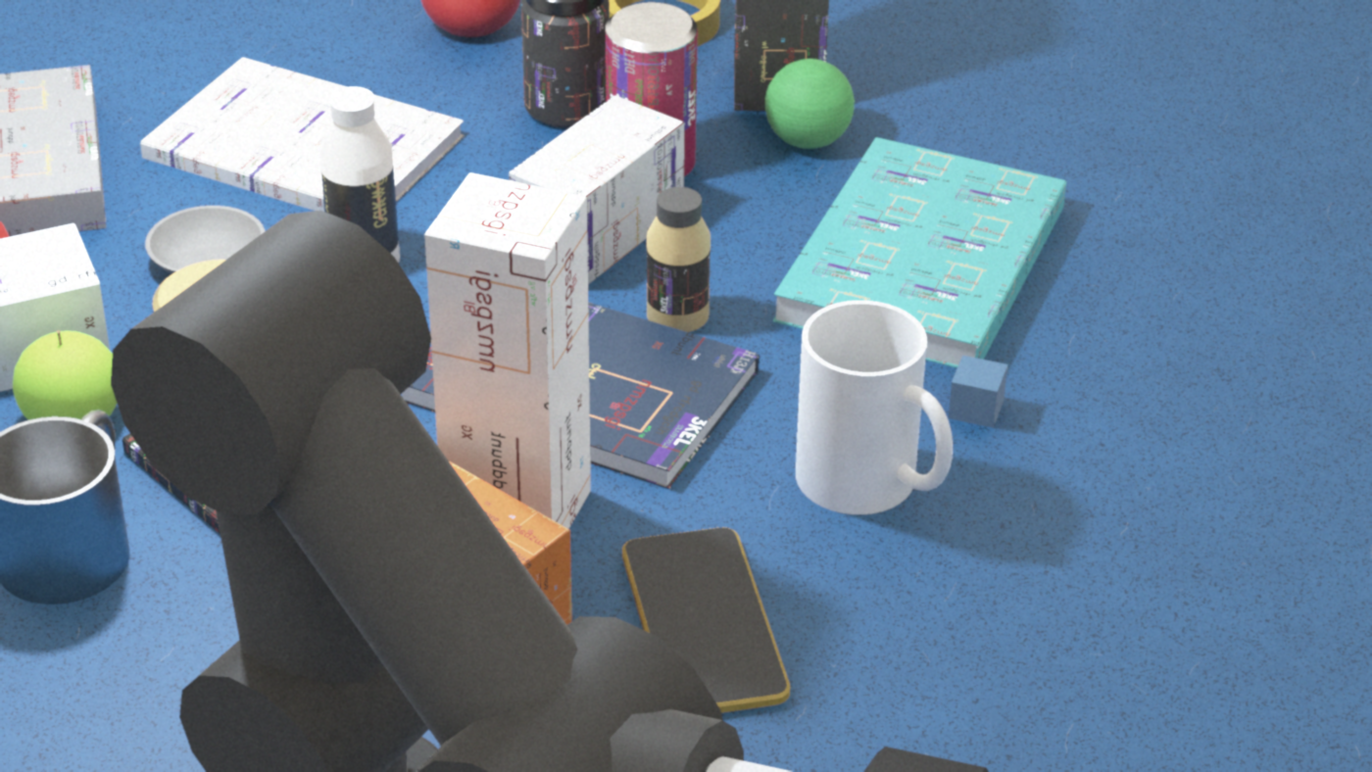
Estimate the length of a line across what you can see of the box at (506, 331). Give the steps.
True size: about 19.6 cm
Edge pixels: (505, 180), (509, 495)
Size in the image = sqrt((509 - 505)^2 + (495 - 180)^2) = 315 px
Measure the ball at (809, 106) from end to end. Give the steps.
True size: about 6.6 cm
Edge pixels: (809, 59), (809, 148)
Size in the image = 148 - 59 = 89 px
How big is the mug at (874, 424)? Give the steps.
True size: about 13.2 cm
Edge pixels: (874, 302), (874, 512)
Size in the image = 512 - 302 = 210 px
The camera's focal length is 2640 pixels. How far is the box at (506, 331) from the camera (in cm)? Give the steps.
Distance from the camera = focal length * true size / size in the image = 2640 * 19.6 / 315 = 164.3 cm
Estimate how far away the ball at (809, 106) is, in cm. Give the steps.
Distance from the camera = focal length * true size / size in the image = 2640 * 6.6 / 89 = 195.8 cm
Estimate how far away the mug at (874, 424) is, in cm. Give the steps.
Distance from the camera = focal length * true size / size in the image = 2640 * 13.2 / 210 = 165.9 cm
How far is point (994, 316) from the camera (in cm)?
178.4
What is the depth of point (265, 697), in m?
1.29
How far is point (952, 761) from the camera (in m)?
1.15
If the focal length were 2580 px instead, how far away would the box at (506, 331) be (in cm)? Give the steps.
Distance from the camera = focal length * true size / size in the image = 2580 * 19.6 / 315 = 160.5 cm
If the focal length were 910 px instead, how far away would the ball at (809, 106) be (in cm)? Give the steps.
Distance from the camera = focal length * true size / size in the image = 910 * 6.6 / 89 = 67.5 cm
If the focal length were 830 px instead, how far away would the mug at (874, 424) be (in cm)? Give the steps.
Distance from the camera = focal length * true size / size in the image = 830 * 13.2 / 210 = 52.2 cm
